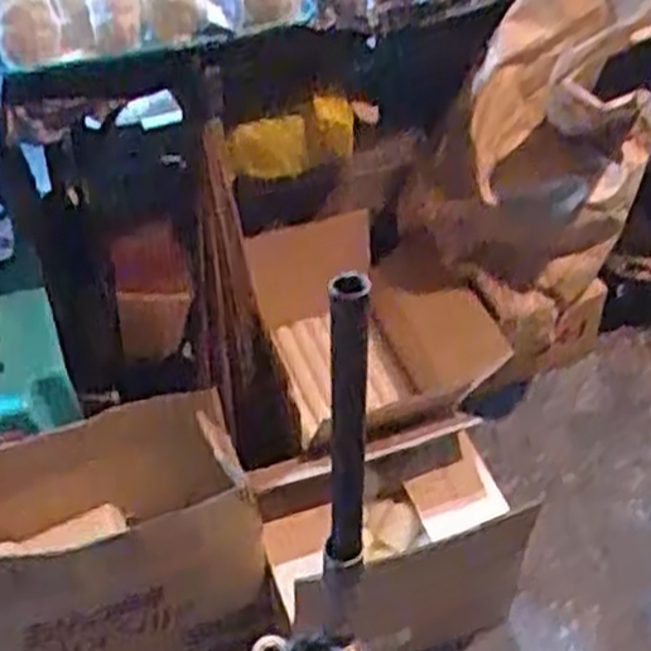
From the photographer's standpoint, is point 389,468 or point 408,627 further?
point 389,468

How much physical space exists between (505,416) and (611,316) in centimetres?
26.0

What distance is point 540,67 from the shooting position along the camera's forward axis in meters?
1.334

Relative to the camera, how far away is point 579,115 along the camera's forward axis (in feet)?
4.370

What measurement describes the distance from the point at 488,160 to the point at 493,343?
273 millimetres

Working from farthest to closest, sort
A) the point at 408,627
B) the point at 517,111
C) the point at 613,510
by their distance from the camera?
1. the point at 613,510
2. the point at 517,111
3. the point at 408,627

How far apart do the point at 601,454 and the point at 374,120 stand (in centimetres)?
72.3

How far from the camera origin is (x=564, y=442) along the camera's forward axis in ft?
5.879

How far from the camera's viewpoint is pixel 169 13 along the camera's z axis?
1220 millimetres

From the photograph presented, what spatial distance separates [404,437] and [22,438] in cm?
53.6

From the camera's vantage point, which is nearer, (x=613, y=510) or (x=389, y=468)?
(x=389, y=468)

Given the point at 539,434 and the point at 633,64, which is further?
the point at 539,434

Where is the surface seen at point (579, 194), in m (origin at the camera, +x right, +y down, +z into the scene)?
(0.364, -0.187, 1.419)

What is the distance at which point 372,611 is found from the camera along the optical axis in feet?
4.154

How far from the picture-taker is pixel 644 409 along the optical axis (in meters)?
1.759

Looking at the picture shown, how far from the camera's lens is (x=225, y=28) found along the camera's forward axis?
1273mm

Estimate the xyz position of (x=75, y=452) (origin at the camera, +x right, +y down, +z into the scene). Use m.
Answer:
(-0.353, 0.180, 1.446)

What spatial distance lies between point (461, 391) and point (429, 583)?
1.053 ft

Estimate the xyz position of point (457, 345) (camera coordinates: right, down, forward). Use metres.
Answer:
(0.200, 0.030, 1.510)

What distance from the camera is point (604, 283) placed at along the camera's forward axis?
5.553 ft

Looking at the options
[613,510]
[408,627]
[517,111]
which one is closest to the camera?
[408,627]

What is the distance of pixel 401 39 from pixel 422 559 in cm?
74.7

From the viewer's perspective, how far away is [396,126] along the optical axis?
156.9 cm
